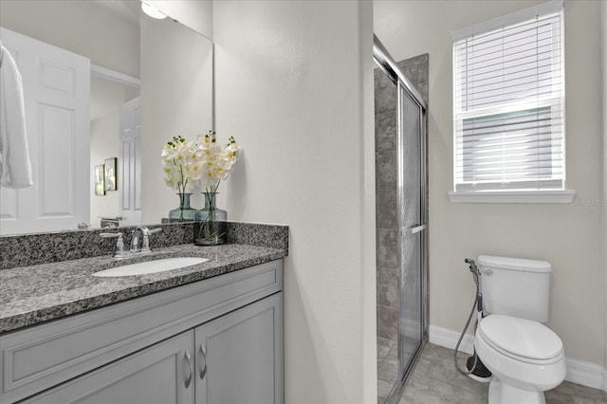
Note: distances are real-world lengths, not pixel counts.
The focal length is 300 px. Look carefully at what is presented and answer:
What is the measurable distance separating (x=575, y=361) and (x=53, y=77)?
123 inches

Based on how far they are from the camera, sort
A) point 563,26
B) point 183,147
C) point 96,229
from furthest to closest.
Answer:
point 563,26 → point 183,147 → point 96,229

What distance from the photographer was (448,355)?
2168mm

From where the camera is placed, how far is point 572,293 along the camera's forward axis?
1.87 metres

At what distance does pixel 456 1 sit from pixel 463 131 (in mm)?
962

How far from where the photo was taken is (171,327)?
0.92 metres

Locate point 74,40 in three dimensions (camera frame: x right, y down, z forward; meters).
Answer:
(-0.95, -0.67, 1.24)

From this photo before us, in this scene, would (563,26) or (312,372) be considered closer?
(312,372)

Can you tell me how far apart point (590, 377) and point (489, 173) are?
1.38 m

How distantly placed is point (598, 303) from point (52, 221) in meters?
2.88

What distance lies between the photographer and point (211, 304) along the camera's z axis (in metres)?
1.05

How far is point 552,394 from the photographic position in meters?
1.75

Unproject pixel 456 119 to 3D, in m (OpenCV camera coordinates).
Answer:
(1.15, -0.61, 2.24)

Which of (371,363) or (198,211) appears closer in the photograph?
(371,363)

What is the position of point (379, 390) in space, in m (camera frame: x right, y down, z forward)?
(0.43, 1.06, 1.67)

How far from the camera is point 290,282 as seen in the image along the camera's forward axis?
138 centimetres

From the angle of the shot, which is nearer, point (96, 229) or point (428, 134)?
point (96, 229)

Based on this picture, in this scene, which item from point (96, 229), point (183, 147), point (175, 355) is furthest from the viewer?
point (183, 147)

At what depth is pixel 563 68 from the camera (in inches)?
73.6

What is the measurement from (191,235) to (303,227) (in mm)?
668

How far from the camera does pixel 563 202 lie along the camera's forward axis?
1.86 metres

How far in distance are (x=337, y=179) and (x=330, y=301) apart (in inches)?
20.2

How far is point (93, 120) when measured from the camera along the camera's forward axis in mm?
1264
